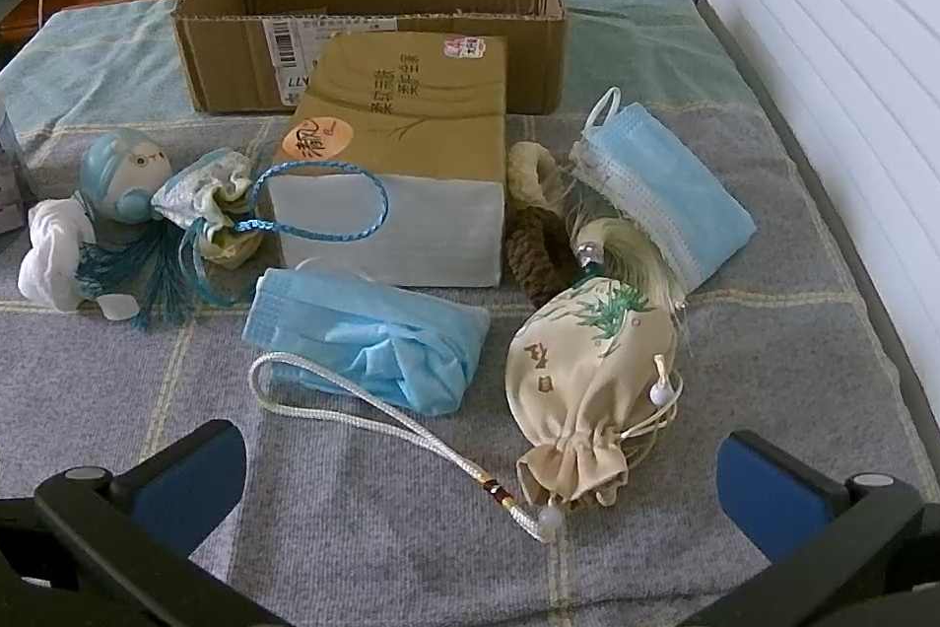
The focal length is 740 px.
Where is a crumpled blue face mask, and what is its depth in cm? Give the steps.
Location: (372, 336)
Edges: (250, 311), (477, 368)
Span in pixels = √((477 − 250)² + (368 − 311)²) = 234 px
True span ≈ 8.6 cm
Depth = focal length × true span / span in pixels = 740 × 8.6 / 234 = 27.2 cm
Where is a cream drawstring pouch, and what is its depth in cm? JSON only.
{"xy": [589, 376], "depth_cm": 24.8}
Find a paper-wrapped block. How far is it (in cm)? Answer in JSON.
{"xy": [402, 169], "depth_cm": 28.3}
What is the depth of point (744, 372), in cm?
28.2
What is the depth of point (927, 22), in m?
0.28
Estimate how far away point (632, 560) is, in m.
0.22
